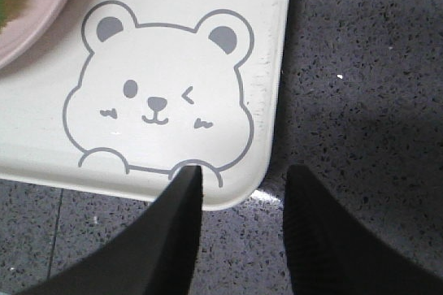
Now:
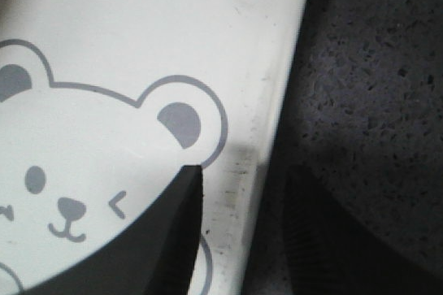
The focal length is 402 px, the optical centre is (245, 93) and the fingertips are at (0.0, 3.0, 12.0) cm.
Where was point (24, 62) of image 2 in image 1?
[116, 14]
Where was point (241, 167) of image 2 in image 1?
[265, 60]
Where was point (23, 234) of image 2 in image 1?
[125, 126]
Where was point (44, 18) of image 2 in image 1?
out of view
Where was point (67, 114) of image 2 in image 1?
[149, 43]
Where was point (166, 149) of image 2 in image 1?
[216, 56]
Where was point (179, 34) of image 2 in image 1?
out of view
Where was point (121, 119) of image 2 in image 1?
[185, 41]
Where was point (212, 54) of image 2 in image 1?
out of view
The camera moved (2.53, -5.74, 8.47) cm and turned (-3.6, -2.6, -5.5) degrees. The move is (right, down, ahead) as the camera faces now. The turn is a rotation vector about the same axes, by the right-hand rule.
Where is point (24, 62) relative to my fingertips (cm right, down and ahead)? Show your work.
Match in image 1: (116, 14)
Lens distortion: small
Without the rotation = (116, 14) rotated by (3.6, 2.6, 5.5) degrees = (143, -23)
Parallax in x = 143 - 24 = 119 px
Pixels from centre = 143 - 245 = -102 px
Depth = (focal length × move right - pixels from centre × move ahead) / parallax = (402 × 2.53 - (-102) × 8.47) / 119 = (1017.06 - (-863.94)) / 119 = 1881 / 119 = 15.8 cm
Right of the camera = (x - centre x) × depth / focal length = (24 - 245) × 15.8 / 402 = -8.7 cm
Down from the camera = (y - centre y) × depth / focal length = (62 - 93) × 15.8 / 402 = -1.2 cm
Offset = (right, down, depth) - fingertips = (-8.7, -1.2, 15.8) - (0.0, 3.0, 12.0) = (-8.7, -4.2, 3.8) cm
Between the fingers? no
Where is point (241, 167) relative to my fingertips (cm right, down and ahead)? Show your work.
Match in image 1: (265, 60)
Lens distortion: small
Without the rotation = (265, 60) rotated by (3.6, 2.6, 5.5) degrees = (288, 37)
Parallax in y = 37 - 167 = -130 px
Pixels from centre = 37 - 93 = -56 px
Depth = (focal length × move down - pixels from centre × move ahead) / parallax = (402 × (-5.74) - (-56) × 8.47) / (-130) = (-2307.48 - (-474.32)) / (-130) = -1833.16 / (-130) = 14.1 cm
Right of the camera = (x - centre x) × depth / focal length = (241 - 245) × 14.1 / 402 = -0.1 cm
Down from the camera = (y - centre y) × depth / focal length = (167 - 93) × 14.1 / 402 = 2.6 cm
Offset = (right, down, depth) - fingertips = (-0.1, 2.6, 14.1) - (0.0, 3.0, 12.0) = (-0.1, -0.4, 2.1) cm
Between the fingers? no
